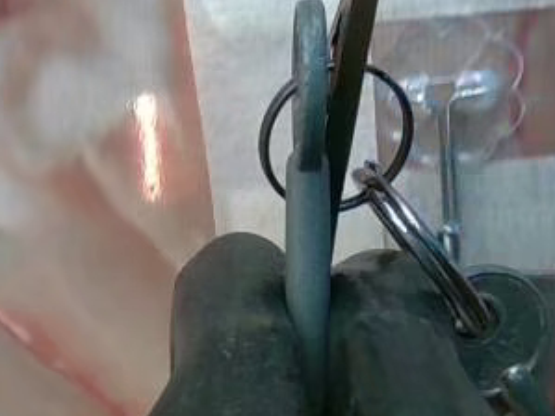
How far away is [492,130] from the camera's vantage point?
0.385 feet

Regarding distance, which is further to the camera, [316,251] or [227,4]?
[227,4]

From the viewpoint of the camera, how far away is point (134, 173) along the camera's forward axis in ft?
0.495

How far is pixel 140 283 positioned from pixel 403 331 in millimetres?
92

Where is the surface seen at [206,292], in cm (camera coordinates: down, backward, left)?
(1.0, -8.6, 0.8)

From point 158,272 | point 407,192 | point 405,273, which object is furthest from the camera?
point 158,272

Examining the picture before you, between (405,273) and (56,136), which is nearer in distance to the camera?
(405,273)

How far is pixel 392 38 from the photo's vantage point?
0.120 m

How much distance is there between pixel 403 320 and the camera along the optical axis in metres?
0.082

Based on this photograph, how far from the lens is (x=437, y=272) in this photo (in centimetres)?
10.8

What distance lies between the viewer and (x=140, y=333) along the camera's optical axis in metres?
0.163

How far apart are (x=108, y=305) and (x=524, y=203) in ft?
0.300

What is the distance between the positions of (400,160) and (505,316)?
30mm

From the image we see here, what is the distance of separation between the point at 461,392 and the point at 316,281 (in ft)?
0.074

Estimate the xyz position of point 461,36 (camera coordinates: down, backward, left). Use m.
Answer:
(-0.026, -0.116, -0.028)

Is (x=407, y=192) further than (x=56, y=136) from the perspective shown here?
No

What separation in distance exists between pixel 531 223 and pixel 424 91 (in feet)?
0.087

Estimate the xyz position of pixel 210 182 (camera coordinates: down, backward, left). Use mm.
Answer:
(-5, -143, 13)

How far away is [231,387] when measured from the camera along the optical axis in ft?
0.210

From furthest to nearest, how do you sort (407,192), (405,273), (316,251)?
(407,192), (405,273), (316,251)

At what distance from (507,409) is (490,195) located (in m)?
0.034

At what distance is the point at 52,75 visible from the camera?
0.153m

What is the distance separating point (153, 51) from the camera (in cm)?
14.1
